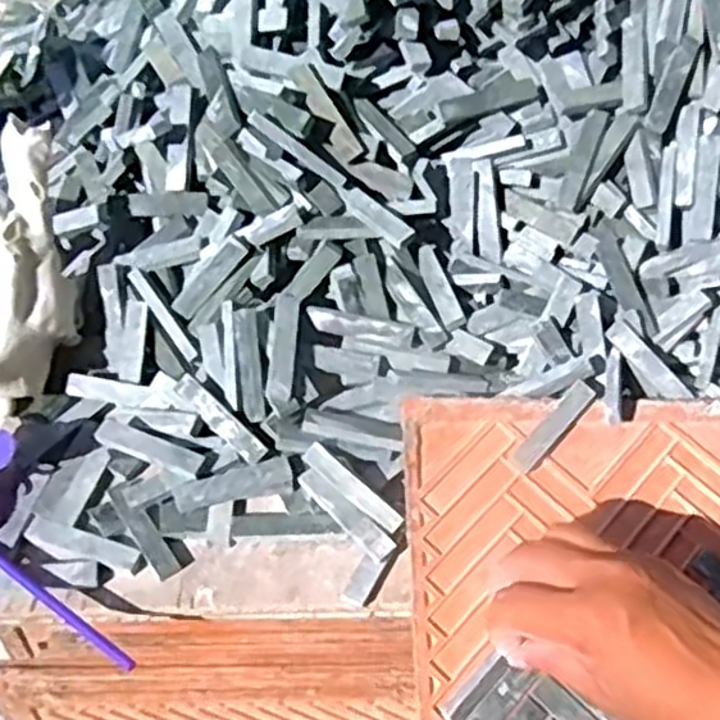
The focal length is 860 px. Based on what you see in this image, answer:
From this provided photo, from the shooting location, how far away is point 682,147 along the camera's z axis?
0.525 m

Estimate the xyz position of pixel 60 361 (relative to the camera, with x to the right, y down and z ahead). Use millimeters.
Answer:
(-176, 2, 515)

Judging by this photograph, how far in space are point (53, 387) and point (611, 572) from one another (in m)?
0.333

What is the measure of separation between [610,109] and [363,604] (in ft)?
1.064

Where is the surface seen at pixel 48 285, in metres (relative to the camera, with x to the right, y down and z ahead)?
(-0.173, -0.041, 0.487)

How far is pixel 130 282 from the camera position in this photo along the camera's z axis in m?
0.510

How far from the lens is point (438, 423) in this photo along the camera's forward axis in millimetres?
472

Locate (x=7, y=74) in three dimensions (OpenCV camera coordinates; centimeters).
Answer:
(-28.0, -22.5, 70.5)

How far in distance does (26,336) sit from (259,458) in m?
0.144

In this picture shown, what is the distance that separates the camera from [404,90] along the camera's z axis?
54.1 cm

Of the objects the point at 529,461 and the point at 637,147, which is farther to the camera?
the point at 637,147

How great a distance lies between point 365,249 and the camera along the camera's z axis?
0.509 meters

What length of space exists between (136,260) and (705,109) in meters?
0.356

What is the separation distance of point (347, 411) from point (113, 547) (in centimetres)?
14.7

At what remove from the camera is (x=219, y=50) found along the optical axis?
528mm

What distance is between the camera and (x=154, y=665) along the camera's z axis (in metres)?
0.593

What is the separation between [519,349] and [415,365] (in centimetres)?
6.4

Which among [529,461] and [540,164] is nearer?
[529,461]

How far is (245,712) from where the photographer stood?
60.5cm

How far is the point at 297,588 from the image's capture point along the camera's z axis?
452 mm
